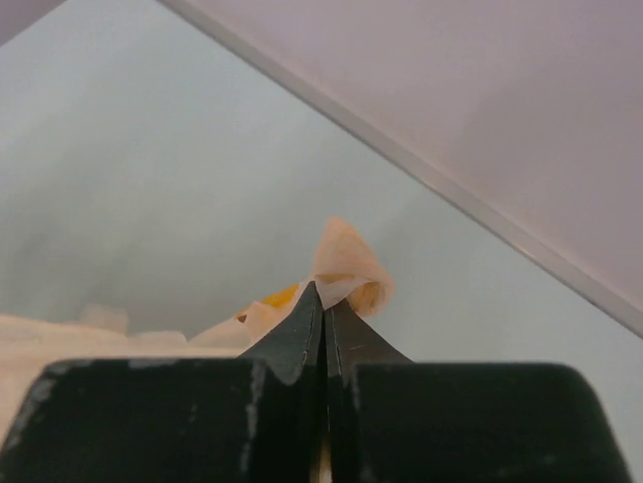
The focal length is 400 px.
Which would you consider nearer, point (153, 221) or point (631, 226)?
point (631, 226)

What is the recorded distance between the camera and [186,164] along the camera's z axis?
0.46 metres

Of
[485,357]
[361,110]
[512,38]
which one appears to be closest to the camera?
[512,38]

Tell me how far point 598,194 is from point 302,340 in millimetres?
377

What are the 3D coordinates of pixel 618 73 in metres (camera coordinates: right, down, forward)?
(0.203, -0.115, 0.270)

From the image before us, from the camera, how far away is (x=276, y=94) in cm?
50.3

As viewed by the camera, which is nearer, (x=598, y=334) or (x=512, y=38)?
(x=512, y=38)

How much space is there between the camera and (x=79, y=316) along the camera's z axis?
1.302 feet

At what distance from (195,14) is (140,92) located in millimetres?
141

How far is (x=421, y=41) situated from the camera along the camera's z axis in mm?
352

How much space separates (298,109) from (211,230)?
18.9 cm

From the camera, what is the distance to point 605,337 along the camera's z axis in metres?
0.43

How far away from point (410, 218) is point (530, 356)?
195 millimetres

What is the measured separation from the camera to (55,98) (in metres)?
0.48

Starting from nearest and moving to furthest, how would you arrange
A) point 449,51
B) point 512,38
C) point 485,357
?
1. point 512,38
2. point 449,51
3. point 485,357

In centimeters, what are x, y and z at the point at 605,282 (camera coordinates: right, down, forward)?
(32.3, 4.7, 45.0)

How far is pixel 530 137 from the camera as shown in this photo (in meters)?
0.36

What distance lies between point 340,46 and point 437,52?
119 millimetres

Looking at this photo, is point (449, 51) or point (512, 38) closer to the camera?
point (512, 38)

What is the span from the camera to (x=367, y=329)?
0.10 m

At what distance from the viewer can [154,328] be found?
39.8 centimetres

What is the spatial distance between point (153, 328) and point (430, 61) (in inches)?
14.44

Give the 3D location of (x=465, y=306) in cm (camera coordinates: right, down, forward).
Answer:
(15.4, 7.0, 43.1)
